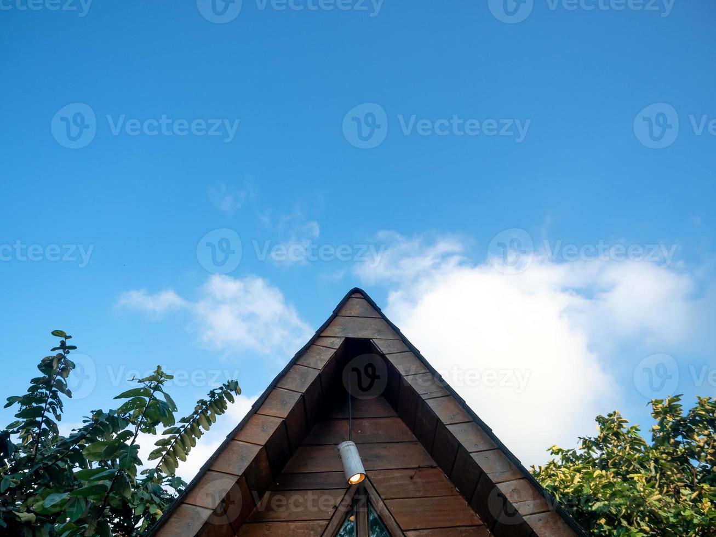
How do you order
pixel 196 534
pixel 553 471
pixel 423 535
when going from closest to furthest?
pixel 196 534 < pixel 423 535 < pixel 553 471

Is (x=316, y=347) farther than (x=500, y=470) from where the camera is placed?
Yes

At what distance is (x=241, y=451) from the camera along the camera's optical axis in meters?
3.38

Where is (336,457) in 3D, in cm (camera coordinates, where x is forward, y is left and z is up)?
(415, 20, -173)

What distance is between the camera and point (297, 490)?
12.8ft

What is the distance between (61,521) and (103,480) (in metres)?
1.84

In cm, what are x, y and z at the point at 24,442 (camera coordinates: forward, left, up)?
(558, 410, -214)

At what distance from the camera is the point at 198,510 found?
3035mm

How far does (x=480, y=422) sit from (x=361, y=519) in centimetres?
131

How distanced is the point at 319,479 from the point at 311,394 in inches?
28.5

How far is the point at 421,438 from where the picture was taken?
424 cm

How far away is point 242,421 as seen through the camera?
3.54 metres

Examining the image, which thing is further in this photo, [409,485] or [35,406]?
[35,406]

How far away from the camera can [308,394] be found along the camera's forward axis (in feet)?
13.2

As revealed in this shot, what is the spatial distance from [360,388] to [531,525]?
2.01m

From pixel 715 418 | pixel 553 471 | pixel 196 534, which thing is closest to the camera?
pixel 196 534

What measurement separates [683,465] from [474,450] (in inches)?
387

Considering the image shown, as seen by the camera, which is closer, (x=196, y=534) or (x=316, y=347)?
(x=196, y=534)

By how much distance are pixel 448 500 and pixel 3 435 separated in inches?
192

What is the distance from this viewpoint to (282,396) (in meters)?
3.75

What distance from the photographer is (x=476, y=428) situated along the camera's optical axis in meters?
3.60

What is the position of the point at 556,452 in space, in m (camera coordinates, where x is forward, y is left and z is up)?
(9.43, -4.14, -3.83)

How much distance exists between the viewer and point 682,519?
271 inches
